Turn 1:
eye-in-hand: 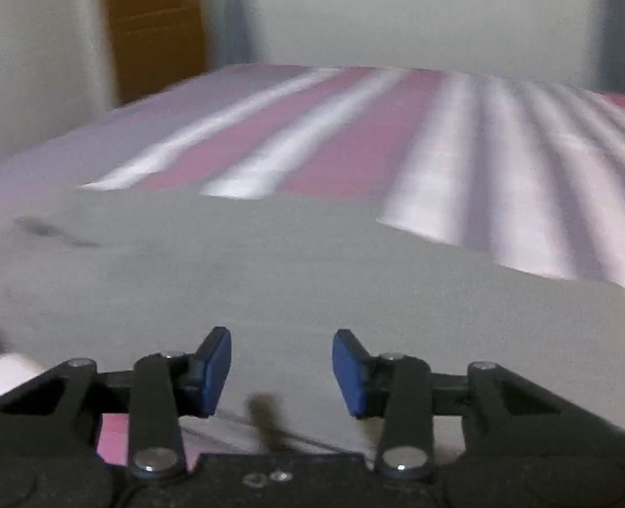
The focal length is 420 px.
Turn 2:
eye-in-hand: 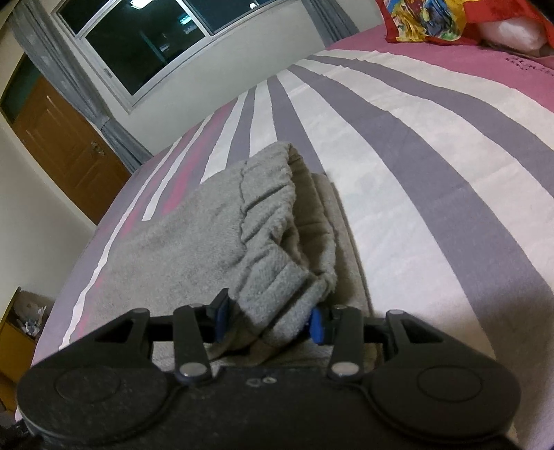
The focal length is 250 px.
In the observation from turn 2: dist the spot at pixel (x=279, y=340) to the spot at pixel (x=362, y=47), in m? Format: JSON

{"value_m": 0.854}

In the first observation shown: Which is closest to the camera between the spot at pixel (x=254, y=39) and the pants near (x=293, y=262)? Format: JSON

{"value": "pants near (x=293, y=262)"}

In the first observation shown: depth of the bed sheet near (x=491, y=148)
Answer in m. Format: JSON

{"value_m": 0.522}

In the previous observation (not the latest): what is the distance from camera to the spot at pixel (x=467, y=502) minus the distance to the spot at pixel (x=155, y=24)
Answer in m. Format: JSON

{"value_m": -1.908}

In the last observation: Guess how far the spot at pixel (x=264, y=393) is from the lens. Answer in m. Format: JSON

{"value_m": 0.048}

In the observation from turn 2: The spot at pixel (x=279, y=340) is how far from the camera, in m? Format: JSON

{"value_m": 0.114}

